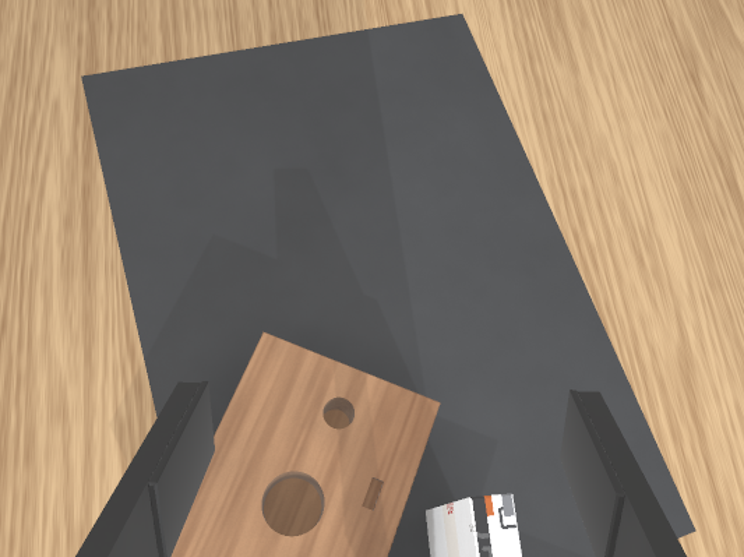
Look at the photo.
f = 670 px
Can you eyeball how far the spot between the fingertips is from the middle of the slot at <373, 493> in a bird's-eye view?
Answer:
0.020 m
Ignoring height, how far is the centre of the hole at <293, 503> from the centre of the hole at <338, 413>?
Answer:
0.047 m
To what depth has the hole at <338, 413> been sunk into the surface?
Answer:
0.031 m
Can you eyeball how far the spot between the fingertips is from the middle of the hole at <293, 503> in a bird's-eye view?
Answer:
0.018 m
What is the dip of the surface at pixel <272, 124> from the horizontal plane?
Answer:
0 degrees
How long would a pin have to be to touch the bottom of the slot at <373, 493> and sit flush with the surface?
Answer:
0.004 m
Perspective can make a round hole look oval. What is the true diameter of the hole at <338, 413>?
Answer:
0.016 m
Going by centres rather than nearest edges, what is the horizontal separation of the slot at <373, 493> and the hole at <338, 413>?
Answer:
0.042 m
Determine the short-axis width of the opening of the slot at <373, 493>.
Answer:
0.006 m
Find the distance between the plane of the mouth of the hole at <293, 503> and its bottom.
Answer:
0.032 m
